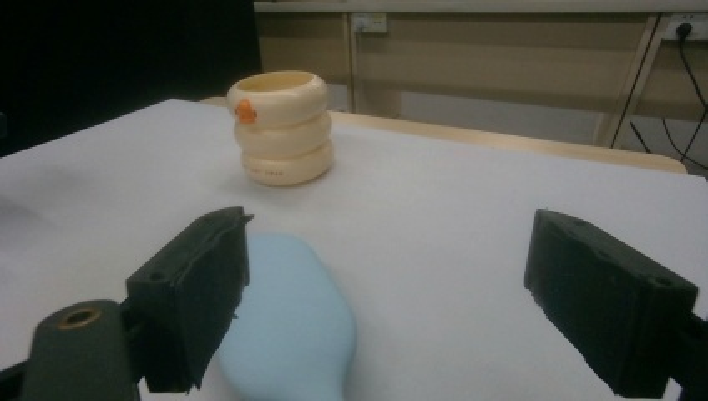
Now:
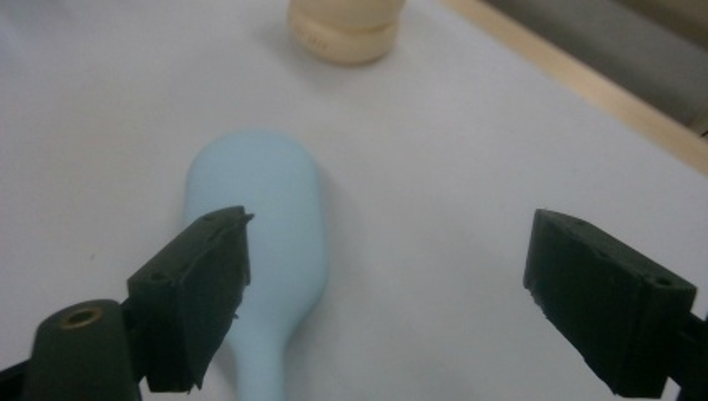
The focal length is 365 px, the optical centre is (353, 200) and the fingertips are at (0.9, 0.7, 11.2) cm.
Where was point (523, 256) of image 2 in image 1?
[522, 258]
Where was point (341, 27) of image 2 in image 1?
[288, 156]
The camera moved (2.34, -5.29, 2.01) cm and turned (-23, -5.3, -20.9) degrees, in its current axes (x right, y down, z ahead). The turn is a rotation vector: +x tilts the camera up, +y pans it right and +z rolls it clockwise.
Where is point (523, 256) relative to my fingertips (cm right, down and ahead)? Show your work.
Same point in image 1: (522, 258)
Lens distortion: small
Corrected for the turn = (522, 258) rotated by (23, 5.3, 20.9) degrees = (555, 177)
Parallax in y = 177 − 256 = -79 px
Pixels from centre = 177 − 200 = -23 px
Depth = (focal length × move down − pixels from centre × move ahead) ÷ parallax = (365 × (-5.29) − (-23) × 2.01) ÷ (-79) = (-1930.85 − (-46.23)) ÷ (-79) = -1884.62 ÷ (-79) = 23.9 cm
Right of the camera = (x − centre x) × depth ÷ focal length = (523 − 353) × 23.9 ÷ 365 = 11.1 cm
Down from the camera = (y − centre y) × depth ÷ focal length = (256 − 200) × 23.9 ÷ 365 = 3.7 cm
From the fingertips = (right, down, depth) − fingertips = (11.1, 3.7, 23.9) − (0.9, 0.7, 11.2) = (10.2, 3.0, 12.7) cm
Between the fingers? no
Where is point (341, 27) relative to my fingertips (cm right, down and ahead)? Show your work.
Same point in image 1: (288, 156)
Lens distortion: small
Corrected for the turn = (288, 156) rotated by (23, 5.3, 20.9) degrees = (367, -23)
Parallax in y = -23 − 27 = -50 px
Pixels from centre = -23 − 200 = -223 px
Depth = (focal length × move down − pixels from centre × move ahead) ÷ parallax = (365 × (-5.29) − (-223) × 2.01) ÷ (-50) = (-1930.85 − (-448.23)) ÷ (-50) = -1482.62 ÷ (-50) = 29.7 cm
Right of the camera = (x − centre x) × depth ÷ focal length = (341 − 353) × 29.7 ÷ 365 = -1.0 cm
Down from the camera = (y − centre y) × depth ÷ focal length = (27 − 200) × 29.7 ÷ 365 = -14.1 cm
From the fingertips = (right, down, depth) − fingertips = (-1.0, -14.1, 29.7) − (0.9, 0.7, 11.2) = (-1.9, -14.8, 18.5) cm
Between the fingers? no
